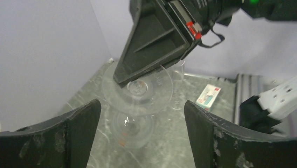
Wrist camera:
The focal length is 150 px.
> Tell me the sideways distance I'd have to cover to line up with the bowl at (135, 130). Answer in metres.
0.044 metres left
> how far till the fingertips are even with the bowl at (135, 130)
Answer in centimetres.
13.9 centimetres
